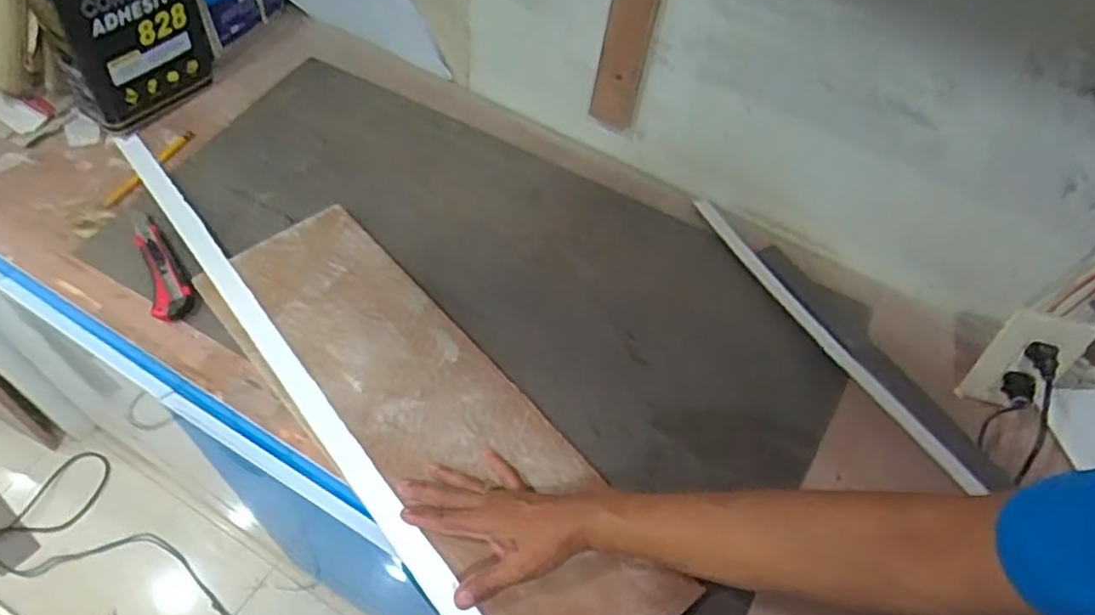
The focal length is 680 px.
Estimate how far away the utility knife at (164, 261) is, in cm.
79.8
